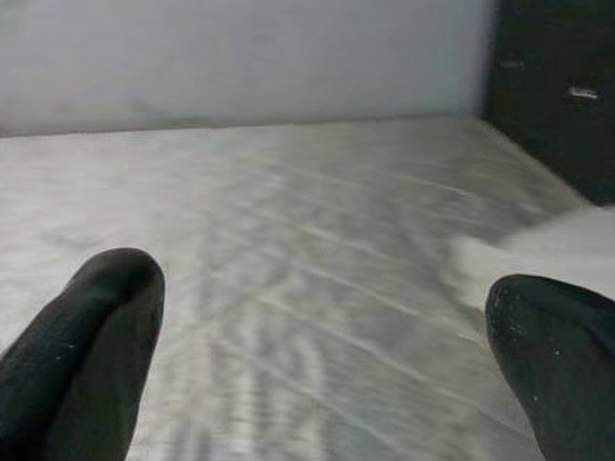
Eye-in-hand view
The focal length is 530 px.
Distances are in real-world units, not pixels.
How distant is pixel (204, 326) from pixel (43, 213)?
Approximately 46.2 cm.

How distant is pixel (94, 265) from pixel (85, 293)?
Approximately 1.2 cm.

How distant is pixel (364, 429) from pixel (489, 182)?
Approximately 63.0 cm.

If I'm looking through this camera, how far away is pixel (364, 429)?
Approximately 50.1 cm.

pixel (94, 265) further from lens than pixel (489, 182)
Nope.

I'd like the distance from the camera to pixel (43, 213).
Approximately 91.3 cm.

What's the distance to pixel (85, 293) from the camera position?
Approximately 7.8 cm.

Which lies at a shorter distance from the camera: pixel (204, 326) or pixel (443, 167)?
Pixel (204, 326).

